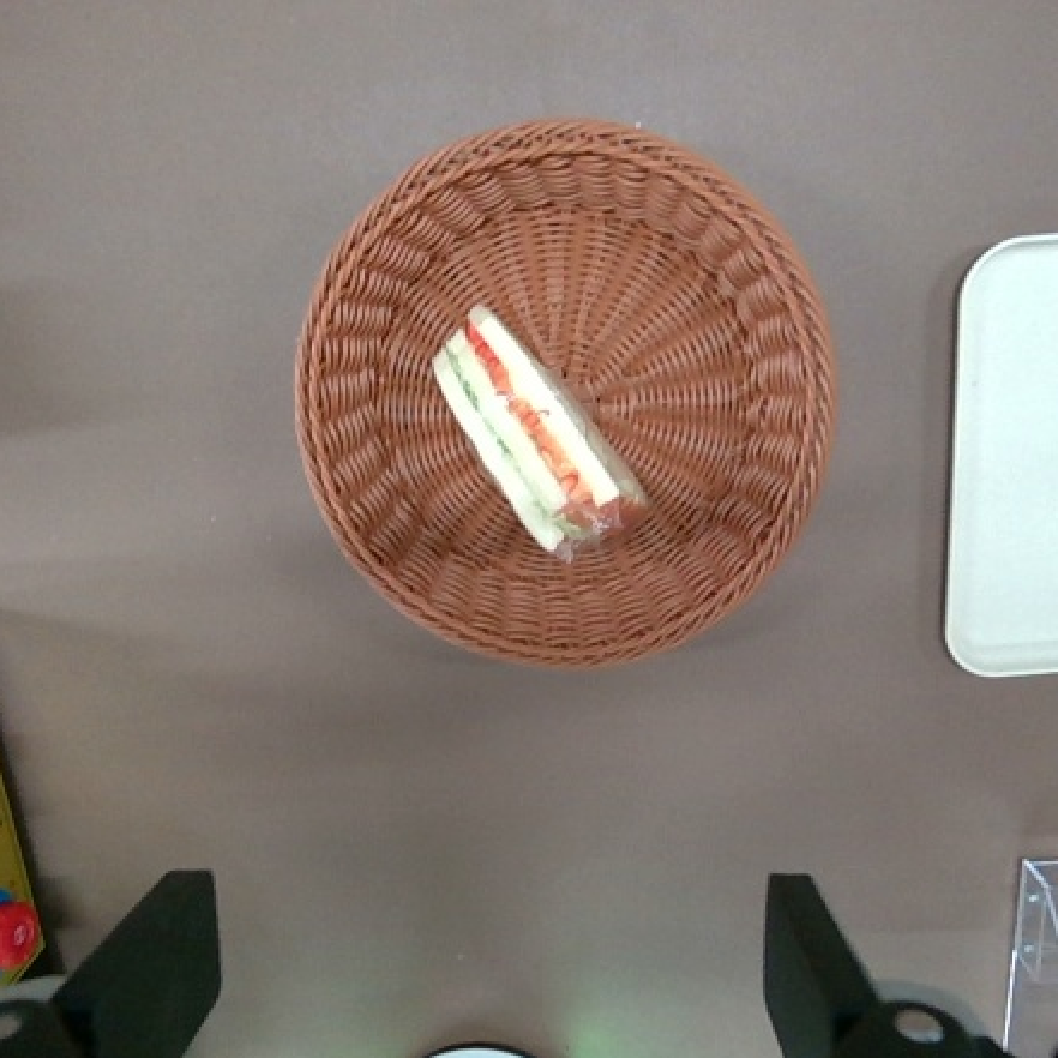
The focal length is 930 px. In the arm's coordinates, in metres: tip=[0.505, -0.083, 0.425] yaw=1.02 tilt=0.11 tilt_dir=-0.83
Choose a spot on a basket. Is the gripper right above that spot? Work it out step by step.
Basket: pixel (644, 277)
Spot straight below the gripper: (556, 533)
Error right in the image ~ 0.046 m
Error up in the image ~ 0.123 m
Image right, in the arm's axes = (cos(yaw), sin(yaw)) = (cos(1.02), sin(1.02)) = (0.523, 0.852)
Image up, in the arm's axes = (-sin(yaw), cos(yaw)) = (-0.852, 0.523)
Move = error right * image right + error up * image up = 0.046 * (0.523, 0.852) + 0.123 * (-0.852, 0.523) = (-0.081, 0.104) m
Goal = tip + move = (0.505, -0.083) + (-0.081, 0.104) = (0.424, 0.021) m
Length of the move = sqrt((-0.081)**2 + 0.104**2) = 0.132 m
Lined up (within 0.02 m)? 0.132 >= 0.02, so no
